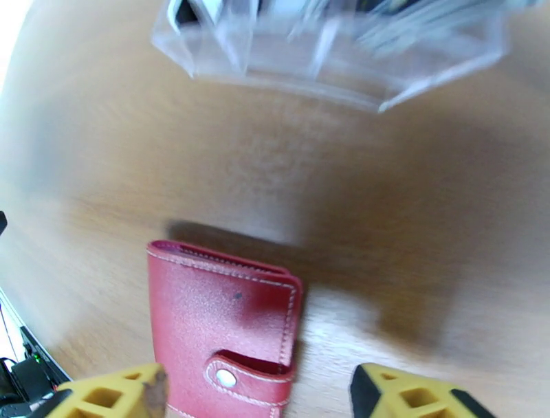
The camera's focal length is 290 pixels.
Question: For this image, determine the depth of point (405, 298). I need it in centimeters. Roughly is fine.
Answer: 11 centimetres

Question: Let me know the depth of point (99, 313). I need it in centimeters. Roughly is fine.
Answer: 19 centimetres

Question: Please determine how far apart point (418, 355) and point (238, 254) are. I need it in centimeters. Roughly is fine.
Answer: 10 centimetres

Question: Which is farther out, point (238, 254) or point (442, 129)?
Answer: point (238, 254)

